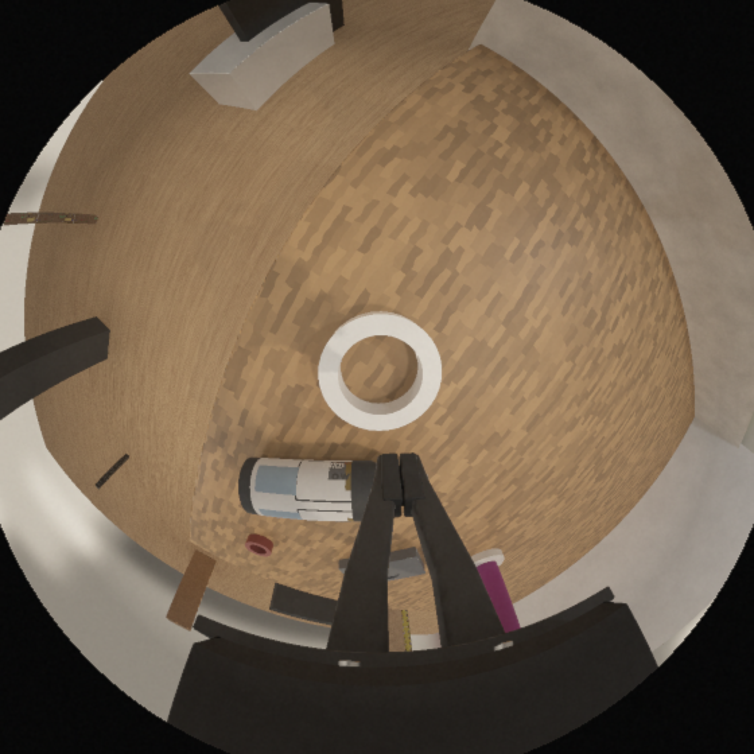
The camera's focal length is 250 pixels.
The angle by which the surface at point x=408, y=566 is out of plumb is 89 deg.
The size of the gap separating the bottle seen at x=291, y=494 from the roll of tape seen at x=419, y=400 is 4.0 centimeters.
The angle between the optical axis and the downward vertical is 21 deg.
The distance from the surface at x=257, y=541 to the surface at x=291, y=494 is 22.5 centimeters.
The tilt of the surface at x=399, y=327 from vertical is 90 deg.
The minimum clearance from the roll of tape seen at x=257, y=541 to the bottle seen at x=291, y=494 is 14.3 centimeters.
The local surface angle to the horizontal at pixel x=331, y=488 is 51 deg.
